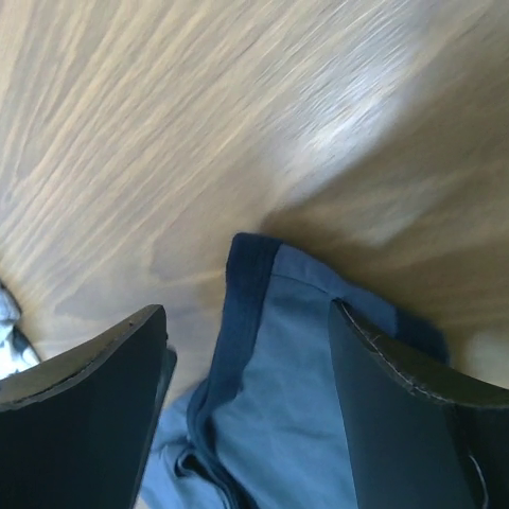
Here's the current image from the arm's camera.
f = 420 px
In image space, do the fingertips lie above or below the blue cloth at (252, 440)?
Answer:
above
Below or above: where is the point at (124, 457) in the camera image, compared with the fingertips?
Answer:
below
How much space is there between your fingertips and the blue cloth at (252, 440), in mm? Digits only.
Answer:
121
